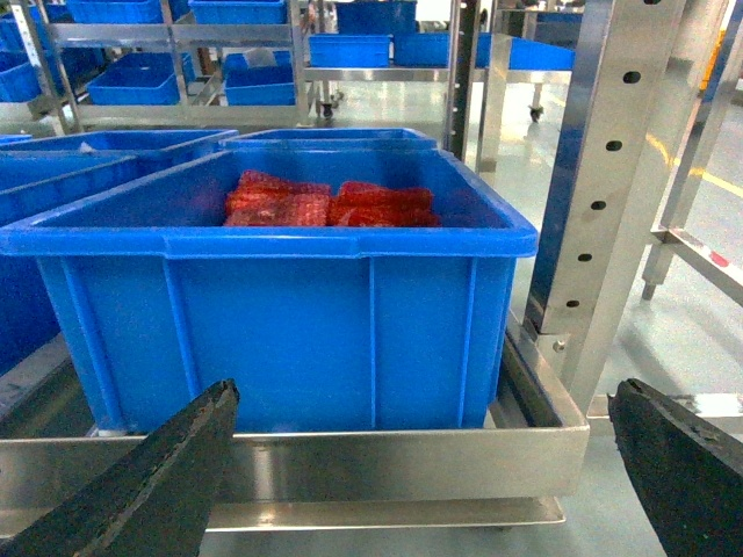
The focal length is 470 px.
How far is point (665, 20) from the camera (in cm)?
31.6
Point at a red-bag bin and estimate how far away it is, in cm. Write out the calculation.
Location: (279, 303)
Edges: (45, 280), (511, 280)
Apparent size = 511 - 45 = 466 px
True size ≈ 31.2 cm
Depth = focal length · true size / apparent size = 470 · 31.2 / 466 = 31.5 cm
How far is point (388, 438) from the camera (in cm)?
33.8
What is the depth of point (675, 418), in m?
0.087
